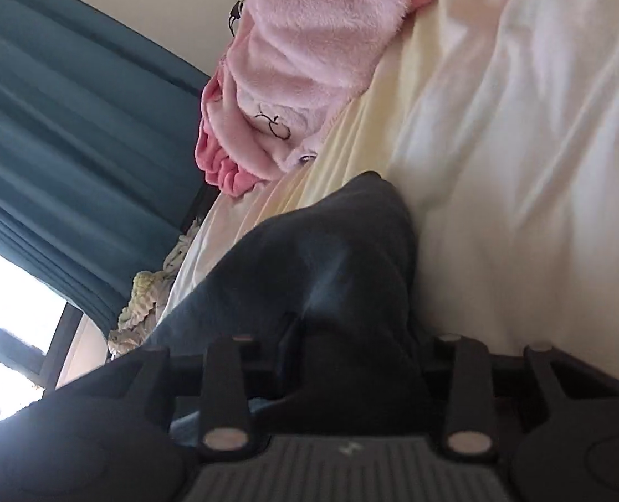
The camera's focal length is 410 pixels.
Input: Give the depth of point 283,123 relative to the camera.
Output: Around 47.2 cm.
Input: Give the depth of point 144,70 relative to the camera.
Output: Around 168.1 cm.
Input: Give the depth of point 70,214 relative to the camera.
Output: Around 151.5 cm.
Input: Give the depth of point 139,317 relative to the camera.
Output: Around 122.6 cm.
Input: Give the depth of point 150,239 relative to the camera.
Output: Around 165.3 cm.
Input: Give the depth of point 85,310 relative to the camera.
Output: Around 146.2 cm.
